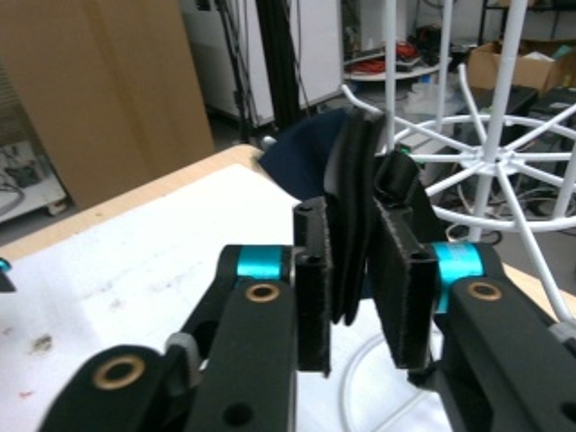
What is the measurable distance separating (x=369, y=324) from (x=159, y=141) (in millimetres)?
1931

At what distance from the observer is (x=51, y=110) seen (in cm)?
173.6

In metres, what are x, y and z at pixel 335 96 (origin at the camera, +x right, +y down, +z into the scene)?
(0.343, -0.852, 2.768)

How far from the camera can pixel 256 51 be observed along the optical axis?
1791mm

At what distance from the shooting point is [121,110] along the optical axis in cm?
190.1

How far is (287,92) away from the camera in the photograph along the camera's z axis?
4.775 feet

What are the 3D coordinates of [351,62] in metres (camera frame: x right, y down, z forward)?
(0.468, -1.120, 2.819)

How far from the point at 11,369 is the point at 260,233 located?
28.0 centimetres

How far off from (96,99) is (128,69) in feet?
0.670

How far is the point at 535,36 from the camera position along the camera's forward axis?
2550 millimetres

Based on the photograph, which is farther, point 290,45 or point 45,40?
point 45,40

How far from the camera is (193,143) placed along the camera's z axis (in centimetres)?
218.7

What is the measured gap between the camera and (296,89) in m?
1.469

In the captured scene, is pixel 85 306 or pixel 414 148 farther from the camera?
pixel 414 148

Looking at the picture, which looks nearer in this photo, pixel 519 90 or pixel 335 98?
pixel 519 90

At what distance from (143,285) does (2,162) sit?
85.31 inches

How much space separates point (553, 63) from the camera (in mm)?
1940

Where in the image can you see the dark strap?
(350, 206)
